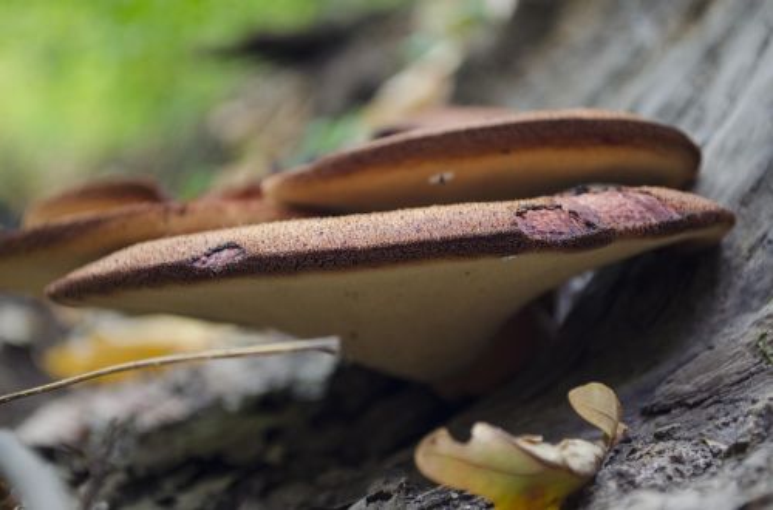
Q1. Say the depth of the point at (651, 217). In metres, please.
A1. Somewhere near 0.259 metres.

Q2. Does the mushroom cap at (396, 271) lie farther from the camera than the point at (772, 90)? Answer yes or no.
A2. No.

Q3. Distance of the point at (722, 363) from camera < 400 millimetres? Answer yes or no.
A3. Yes.

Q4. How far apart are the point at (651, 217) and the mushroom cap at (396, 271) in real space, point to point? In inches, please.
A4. ~2.2 inches

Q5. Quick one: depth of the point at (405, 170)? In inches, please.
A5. The camera is 11.5 inches from the point at (405, 170).

